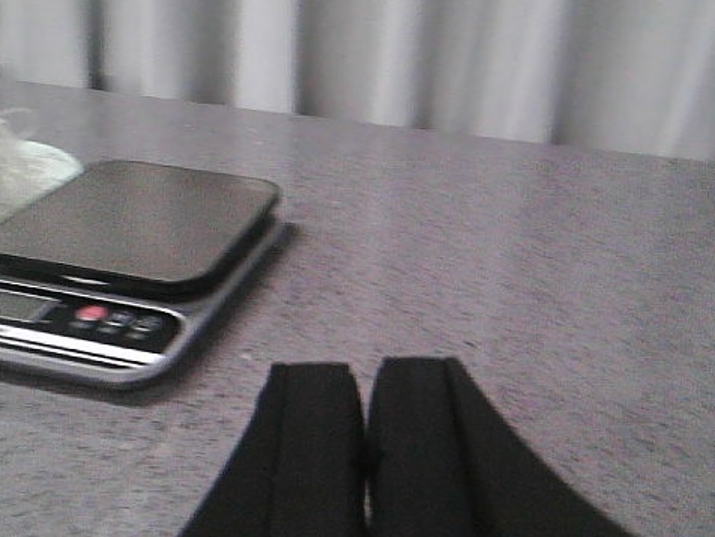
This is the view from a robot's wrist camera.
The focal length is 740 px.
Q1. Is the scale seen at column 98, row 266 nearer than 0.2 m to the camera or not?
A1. No.

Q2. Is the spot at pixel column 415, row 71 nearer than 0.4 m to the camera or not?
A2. No.

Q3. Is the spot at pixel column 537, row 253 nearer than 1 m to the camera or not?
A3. Yes.

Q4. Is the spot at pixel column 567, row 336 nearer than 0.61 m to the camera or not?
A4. Yes.

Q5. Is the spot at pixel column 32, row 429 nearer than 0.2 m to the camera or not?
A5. No.

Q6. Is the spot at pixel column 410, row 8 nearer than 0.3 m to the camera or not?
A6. No.

